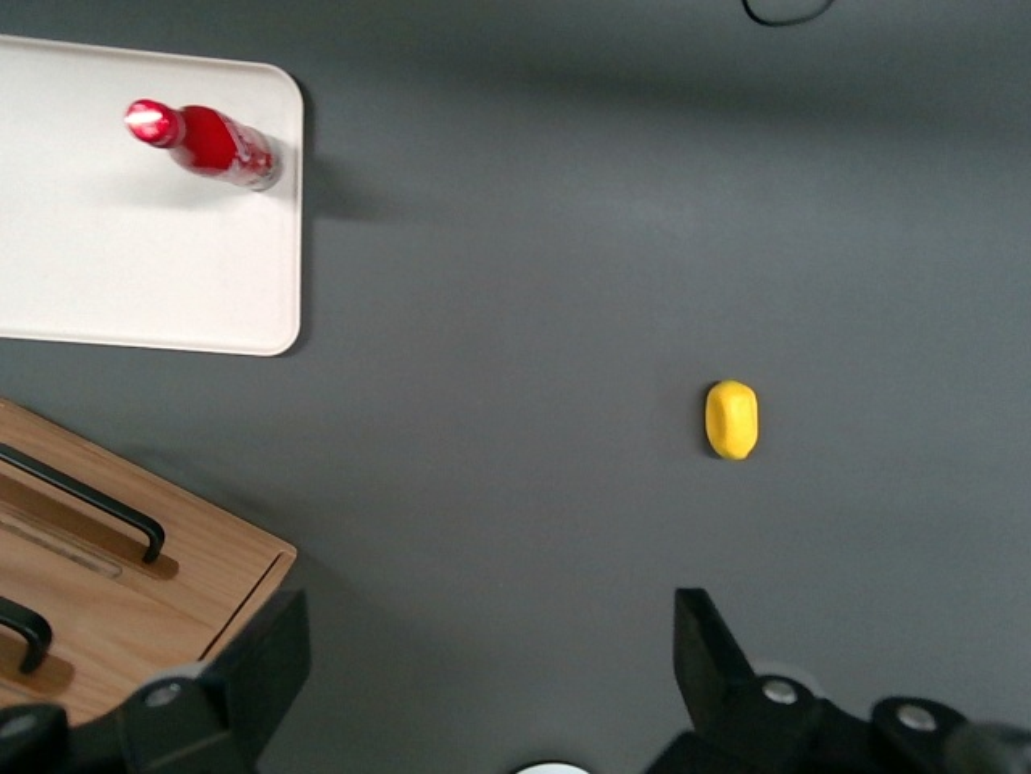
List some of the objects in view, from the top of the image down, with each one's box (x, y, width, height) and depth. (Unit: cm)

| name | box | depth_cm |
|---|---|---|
| white tray | [0, 35, 303, 321] | 58.4 |
| red bottle | [124, 100, 156, 90] | 44.2 |
| yellow oval object | [706, 381, 53, 79] | 61.1 |
| wooden drawer cabinet | [0, 400, 296, 324] | 44.8 |

